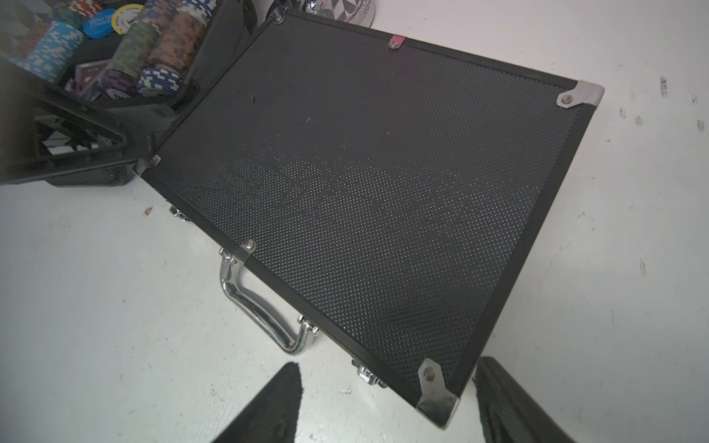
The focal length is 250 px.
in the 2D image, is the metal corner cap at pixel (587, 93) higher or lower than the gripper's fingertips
In the 2D image, the metal corner cap at pixel (587, 93) appears higher than the gripper's fingertips.

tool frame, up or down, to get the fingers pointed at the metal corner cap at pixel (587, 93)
It's up.

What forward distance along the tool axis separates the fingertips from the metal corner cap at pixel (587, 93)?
I'd say 4.6 inches.

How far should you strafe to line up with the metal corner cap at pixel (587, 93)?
5.5 inches to the right.

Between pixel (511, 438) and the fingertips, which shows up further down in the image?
In the image, pixel (511, 438) appears further down.

